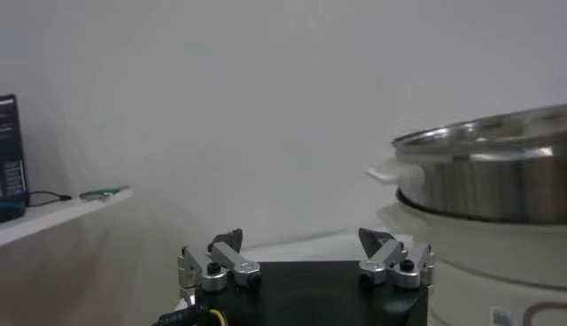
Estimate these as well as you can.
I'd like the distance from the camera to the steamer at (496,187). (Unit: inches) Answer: approximately 9.5 inches
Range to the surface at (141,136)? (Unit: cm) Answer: approximately 70.9 centimeters
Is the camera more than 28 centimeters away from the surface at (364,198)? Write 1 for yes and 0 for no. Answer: 1
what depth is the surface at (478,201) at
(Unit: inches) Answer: approximately 10.1 inches
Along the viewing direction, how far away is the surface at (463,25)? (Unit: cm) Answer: approximately 62.0 centimeters
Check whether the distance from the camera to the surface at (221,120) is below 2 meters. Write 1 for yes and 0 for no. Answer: 1
